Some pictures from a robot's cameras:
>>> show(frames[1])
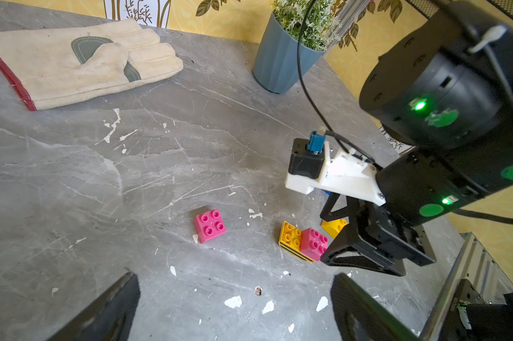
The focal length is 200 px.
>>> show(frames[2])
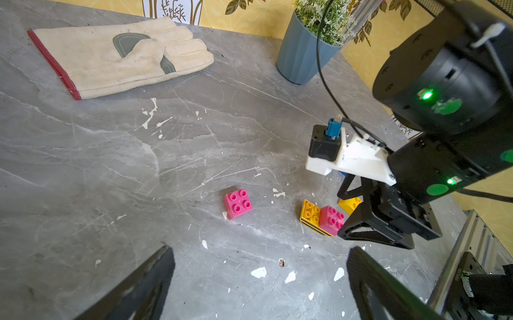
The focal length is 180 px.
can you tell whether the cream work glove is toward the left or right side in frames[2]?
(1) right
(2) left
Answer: 2
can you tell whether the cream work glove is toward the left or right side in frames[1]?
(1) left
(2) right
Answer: 1
